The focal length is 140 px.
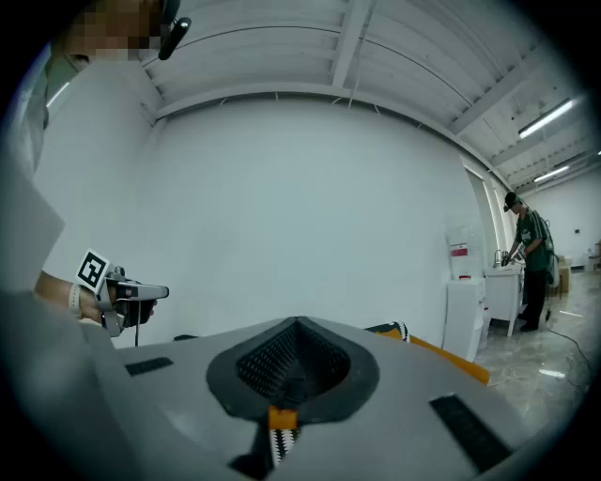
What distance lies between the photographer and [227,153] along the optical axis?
2.925 ft

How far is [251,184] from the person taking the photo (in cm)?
87.1

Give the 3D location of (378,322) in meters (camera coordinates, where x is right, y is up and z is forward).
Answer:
(0.513, -0.528, 0.786)

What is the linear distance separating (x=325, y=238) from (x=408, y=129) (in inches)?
67.28

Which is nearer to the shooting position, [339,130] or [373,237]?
[373,237]

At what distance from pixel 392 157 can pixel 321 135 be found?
653 millimetres

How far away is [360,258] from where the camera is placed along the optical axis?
0.85 m

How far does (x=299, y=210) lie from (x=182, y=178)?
0.91 metres

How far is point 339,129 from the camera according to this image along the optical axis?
102.3 centimetres

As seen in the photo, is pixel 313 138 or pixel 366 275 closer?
pixel 366 275

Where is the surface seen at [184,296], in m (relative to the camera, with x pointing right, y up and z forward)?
(-0.724, -0.340, 0.709)

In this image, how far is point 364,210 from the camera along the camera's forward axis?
910mm

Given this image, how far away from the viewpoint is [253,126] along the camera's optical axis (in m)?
0.96

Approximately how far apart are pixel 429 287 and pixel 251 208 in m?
1.44

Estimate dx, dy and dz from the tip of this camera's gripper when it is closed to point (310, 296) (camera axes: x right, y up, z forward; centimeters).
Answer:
(6.5, -26.2, 68.5)

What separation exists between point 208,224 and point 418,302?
1569 mm

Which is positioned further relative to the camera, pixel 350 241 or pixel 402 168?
pixel 402 168

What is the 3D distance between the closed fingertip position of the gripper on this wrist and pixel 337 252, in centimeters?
77.7

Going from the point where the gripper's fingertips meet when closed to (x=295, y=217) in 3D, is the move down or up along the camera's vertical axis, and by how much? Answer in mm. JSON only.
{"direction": "up", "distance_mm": 204}

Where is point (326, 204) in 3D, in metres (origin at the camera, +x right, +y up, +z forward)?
(0.168, 0.245, 0.894)

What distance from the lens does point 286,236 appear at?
33.05 inches

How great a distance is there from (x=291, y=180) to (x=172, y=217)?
33.95 inches

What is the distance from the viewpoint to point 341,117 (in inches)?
41.51

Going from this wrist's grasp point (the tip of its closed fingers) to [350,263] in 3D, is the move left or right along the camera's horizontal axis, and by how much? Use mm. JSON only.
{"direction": "right", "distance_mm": 317}

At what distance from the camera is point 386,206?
0.93 m
